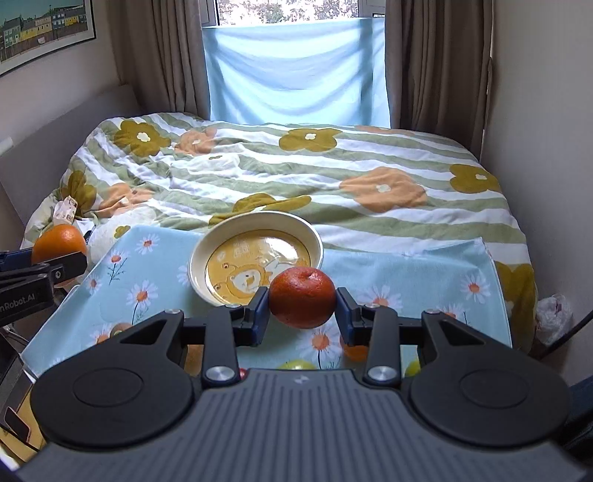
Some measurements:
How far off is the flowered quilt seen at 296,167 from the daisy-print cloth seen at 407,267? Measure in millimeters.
715 millimeters
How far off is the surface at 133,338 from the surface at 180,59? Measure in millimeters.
1783 millimeters
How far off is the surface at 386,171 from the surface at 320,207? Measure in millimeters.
334 millimeters
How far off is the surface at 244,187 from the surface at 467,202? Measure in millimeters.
768 millimeters
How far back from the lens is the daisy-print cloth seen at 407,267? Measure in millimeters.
400 millimeters
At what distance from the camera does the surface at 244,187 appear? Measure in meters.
0.97 meters
